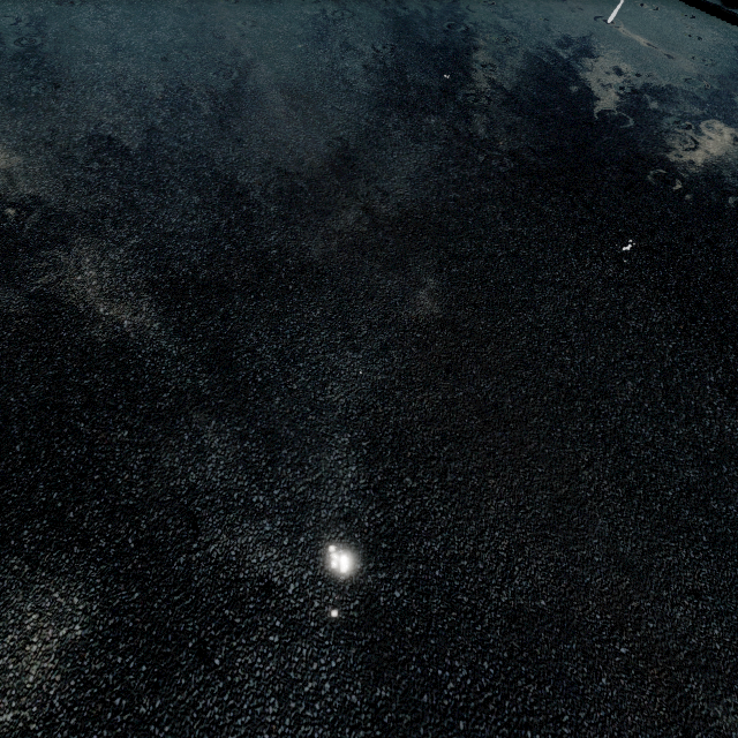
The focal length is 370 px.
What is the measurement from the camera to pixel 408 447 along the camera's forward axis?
1.35 m

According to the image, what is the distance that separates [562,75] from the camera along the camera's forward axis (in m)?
3.08

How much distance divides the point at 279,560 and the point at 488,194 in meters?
2.16

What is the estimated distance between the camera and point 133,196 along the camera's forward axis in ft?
6.44

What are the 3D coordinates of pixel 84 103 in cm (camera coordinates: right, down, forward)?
(-185, -173, 240)

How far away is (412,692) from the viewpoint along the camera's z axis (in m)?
1.00

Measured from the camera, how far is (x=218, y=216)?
6.32 ft

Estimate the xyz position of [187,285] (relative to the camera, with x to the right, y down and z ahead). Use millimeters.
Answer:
(-825, -380, 1677)

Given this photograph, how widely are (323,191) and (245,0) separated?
300 centimetres

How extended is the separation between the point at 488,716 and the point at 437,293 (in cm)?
149

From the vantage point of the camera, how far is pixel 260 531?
3.87 feet

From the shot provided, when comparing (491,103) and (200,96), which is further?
(491,103)

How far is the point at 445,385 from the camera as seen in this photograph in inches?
58.8

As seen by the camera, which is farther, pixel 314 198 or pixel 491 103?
pixel 491 103

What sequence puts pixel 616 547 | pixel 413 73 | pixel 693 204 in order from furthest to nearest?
pixel 413 73, pixel 693 204, pixel 616 547

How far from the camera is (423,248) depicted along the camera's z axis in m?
1.90

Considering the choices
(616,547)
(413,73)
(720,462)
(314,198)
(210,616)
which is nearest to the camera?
(210,616)

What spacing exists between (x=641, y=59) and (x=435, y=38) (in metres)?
1.90

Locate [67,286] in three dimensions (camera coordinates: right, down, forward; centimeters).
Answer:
(-133, -36, 163)

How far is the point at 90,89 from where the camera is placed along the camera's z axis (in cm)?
250

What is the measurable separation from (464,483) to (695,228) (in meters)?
2.13

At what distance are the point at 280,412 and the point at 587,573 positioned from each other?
3.80 ft
